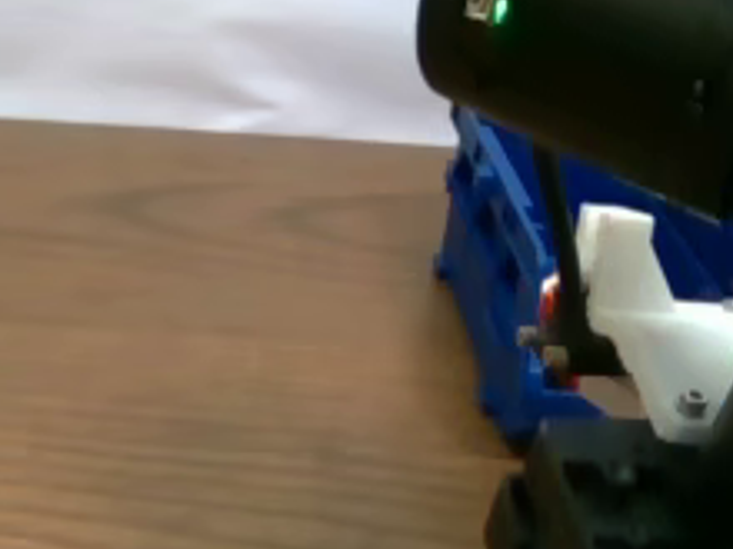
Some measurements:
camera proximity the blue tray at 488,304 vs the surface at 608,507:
The surface at 608,507.
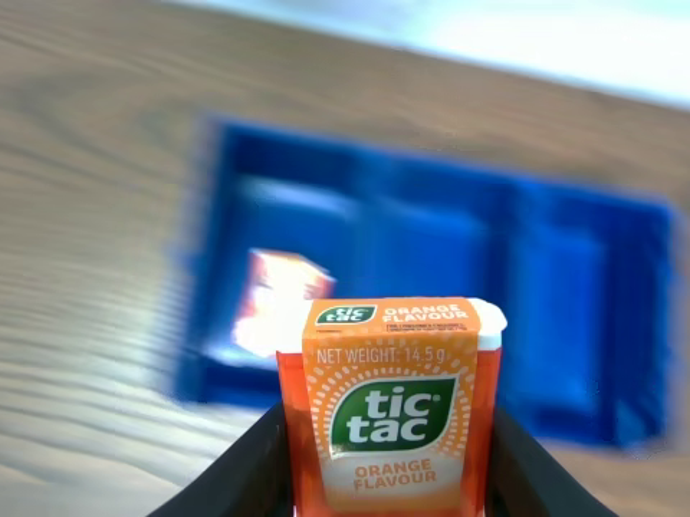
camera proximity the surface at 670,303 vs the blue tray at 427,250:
The surface at 670,303.
